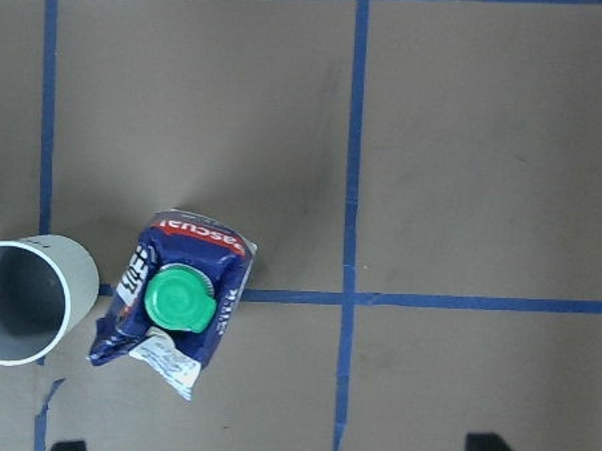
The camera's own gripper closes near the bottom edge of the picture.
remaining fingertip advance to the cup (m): 0.340
